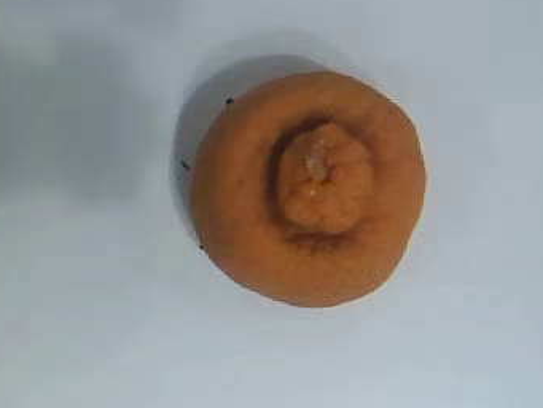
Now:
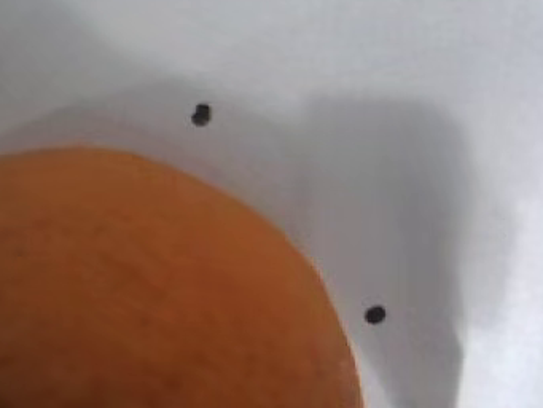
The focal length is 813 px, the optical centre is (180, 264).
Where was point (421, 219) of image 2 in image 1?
[440, 136]
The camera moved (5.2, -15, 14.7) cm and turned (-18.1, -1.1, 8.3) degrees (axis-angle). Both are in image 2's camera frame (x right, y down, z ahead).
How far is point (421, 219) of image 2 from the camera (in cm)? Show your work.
Same point in image 1: (440, 136)
Lens distortion: small
Without the rotation = (440, 136) rotated by (18.1, 1.1, -8.3) degrees = (445, -197)
Disparity in y = -197 - 219 = -416 px
Pixels from centre = -197 - 264 = -461 px
Depth = (focal length * move down - pixels from centre * move ahead) / disparity = (813 * (-15) - (-461) * 14.7) / (-416) = (-12195 - (-6776.7)) / (-416) = -5418.3 / (-416) = 13.0 cm
